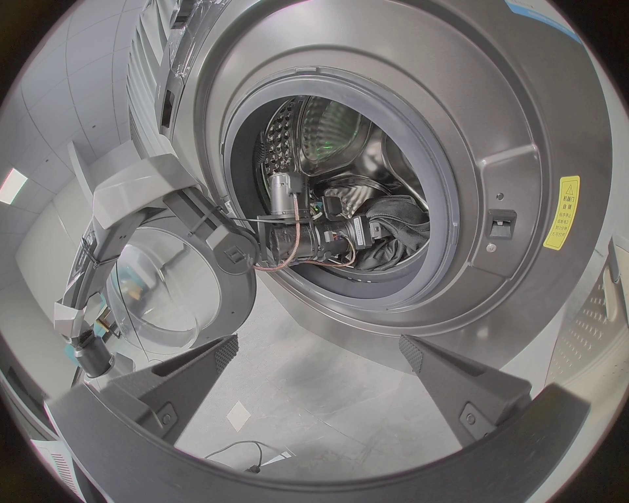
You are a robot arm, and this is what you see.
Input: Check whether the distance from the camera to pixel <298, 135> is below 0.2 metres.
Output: No.
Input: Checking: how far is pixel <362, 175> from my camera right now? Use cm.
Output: 41.7
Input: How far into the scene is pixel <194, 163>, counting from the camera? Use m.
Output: 0.273
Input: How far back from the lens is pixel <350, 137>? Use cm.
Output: 36.3
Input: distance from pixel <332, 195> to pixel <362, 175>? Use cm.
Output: 13.4
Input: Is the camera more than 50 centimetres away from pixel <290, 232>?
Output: No.
